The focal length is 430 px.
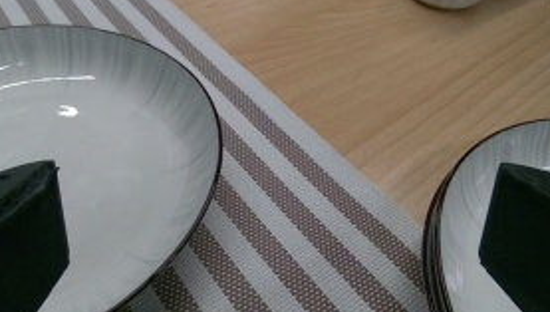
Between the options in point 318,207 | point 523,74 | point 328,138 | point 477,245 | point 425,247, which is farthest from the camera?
point 523,74

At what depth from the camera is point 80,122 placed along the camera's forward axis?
0.711ft

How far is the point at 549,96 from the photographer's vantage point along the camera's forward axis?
283 millimetres

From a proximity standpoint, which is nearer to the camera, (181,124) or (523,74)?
(181,124)

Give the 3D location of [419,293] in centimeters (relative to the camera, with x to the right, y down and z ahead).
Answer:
(6.0, 5.7, 18.0)

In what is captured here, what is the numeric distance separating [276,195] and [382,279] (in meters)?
0.060

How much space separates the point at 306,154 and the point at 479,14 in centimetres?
20.9

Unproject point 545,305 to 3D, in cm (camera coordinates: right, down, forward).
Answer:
(4.8, 2.7, 7.9)

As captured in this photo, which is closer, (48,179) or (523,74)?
(48,179)

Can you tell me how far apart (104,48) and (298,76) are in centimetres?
11.5

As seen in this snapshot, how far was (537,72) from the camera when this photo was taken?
0.299 m

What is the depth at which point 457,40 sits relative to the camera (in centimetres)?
31.6

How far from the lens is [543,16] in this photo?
1.152ft

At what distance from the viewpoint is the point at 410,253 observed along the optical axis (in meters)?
0.192

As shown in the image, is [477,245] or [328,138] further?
[328,138]

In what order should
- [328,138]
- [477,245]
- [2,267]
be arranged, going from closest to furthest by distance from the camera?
[2,267]
[477,245]
[328,138]

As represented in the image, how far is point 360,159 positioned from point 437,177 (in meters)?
0.040

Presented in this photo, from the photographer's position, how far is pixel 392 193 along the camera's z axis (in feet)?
0.706

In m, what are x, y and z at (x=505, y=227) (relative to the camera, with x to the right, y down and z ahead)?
(0.046, 0.015, 0.089)

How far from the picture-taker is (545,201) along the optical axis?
0.080 m

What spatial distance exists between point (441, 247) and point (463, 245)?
3.2cm

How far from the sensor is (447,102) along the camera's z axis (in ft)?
0.880

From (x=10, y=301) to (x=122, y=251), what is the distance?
4.27 inches
